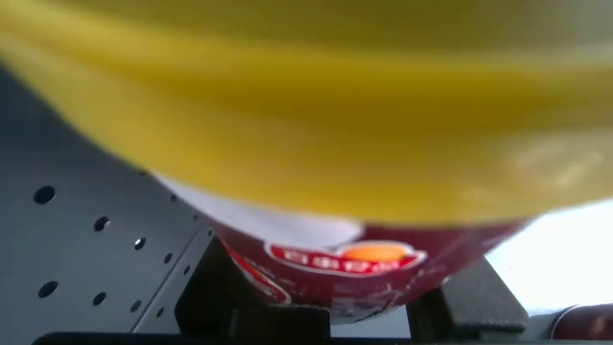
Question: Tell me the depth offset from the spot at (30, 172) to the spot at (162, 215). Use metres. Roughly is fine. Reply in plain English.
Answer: 0.05 m behind.

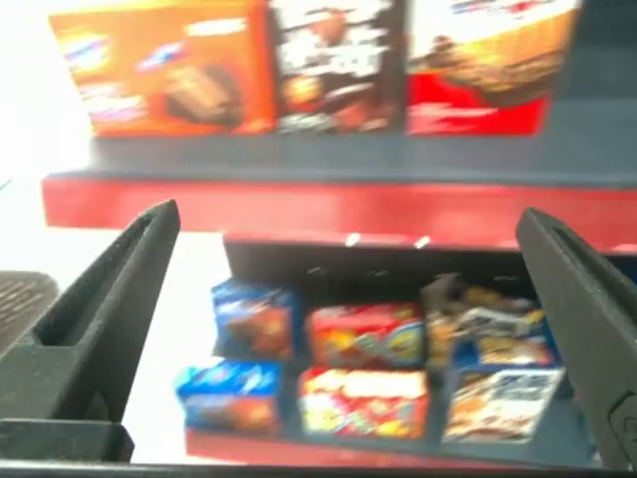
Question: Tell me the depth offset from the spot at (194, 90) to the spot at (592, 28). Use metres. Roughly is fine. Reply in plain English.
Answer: 0.14 m behind.

